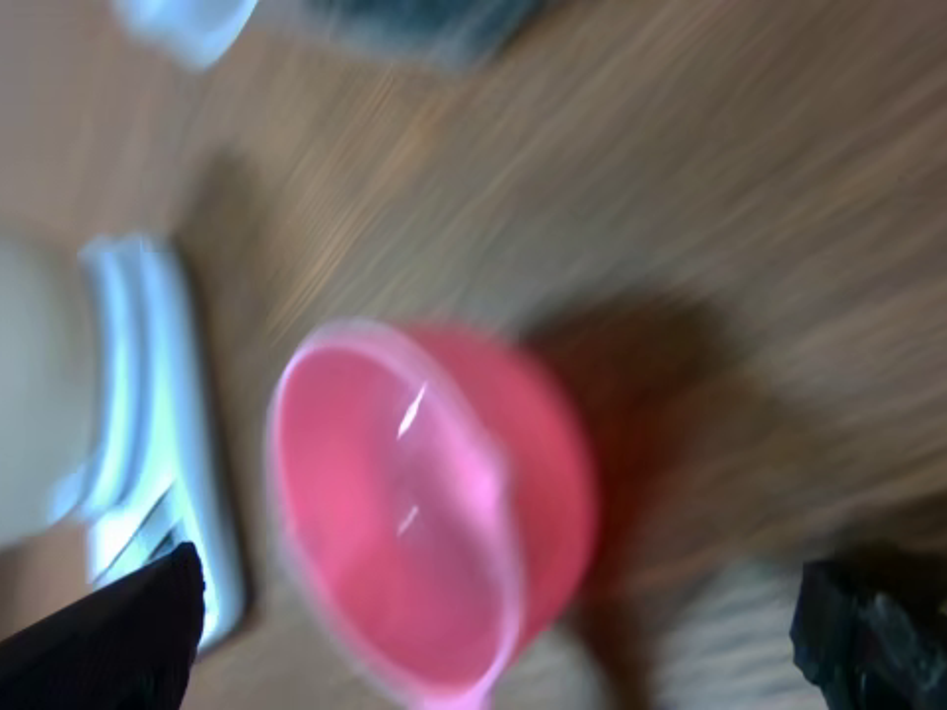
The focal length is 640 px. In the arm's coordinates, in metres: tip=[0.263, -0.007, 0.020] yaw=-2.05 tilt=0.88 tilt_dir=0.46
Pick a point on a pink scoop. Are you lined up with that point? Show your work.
Pink scoop: pixel (433, 490)
Where the gripper would land, going straight down: (550, 576)
Offset right in the image ≈ -0.053 m
Offset up in the image ≈ 0.005 m
Image right, in the arm's axes = (cos(yaw), sin(yaw)) = (cos(-2.05), sin(-2.05)) = (-0.461, -0.887)
Image up, in the arm's axes = (-sin(yaw), cos(yaw)) = (0.887, -0.461)
Move = offset right × image right + offset up × image up = -0.053 × (-0.461, -0.887) + 0.005 × (0.887, -0.461) = (0.029, 0.045) m
Target = tip + move = (0.263, -0.007) + (0.029, 0.045) = (0.292, 0.038) m
Distance to move = √(0.029² + 0.045²) = 0.054 m
Lined up (within 0.02 m)? 0.054 ≥ 0.02, so no
